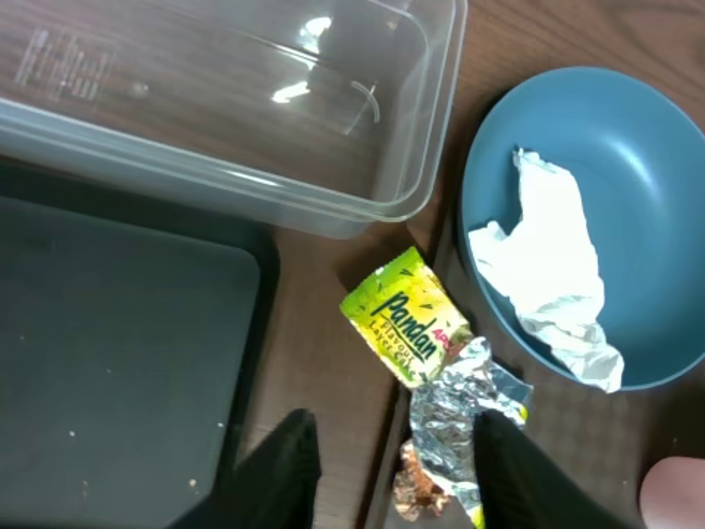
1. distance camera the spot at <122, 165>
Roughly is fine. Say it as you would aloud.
two hundred forty-six millimetres
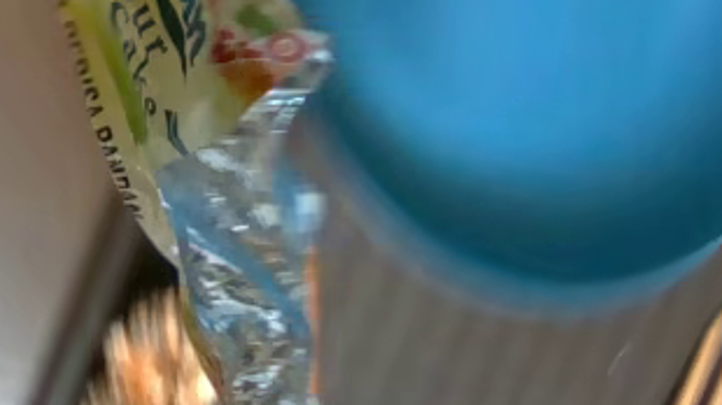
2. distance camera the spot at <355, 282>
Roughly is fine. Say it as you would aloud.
two hundred sixty-five millimetres
